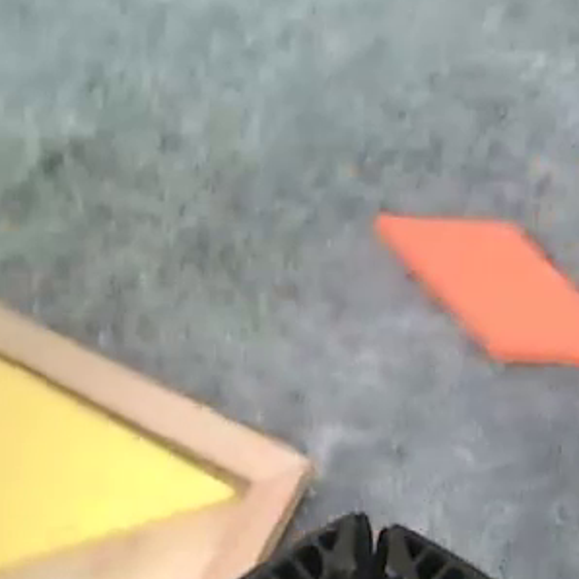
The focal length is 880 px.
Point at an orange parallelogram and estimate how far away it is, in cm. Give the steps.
Position in the image: (508, 290)
Edge pixels: (468, 331), (545, 252)
Size in pixels = sqrt((545 - 468)^2 + (331 - 252)^2) = 110 px
True size ≈ 3.0 cm
Depth = focal length * true size / size in pixels = 880 * 3.0 / 110 = 24.0 cm
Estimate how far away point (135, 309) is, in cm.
22.8
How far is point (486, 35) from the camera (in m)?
0.255
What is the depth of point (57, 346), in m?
0.216
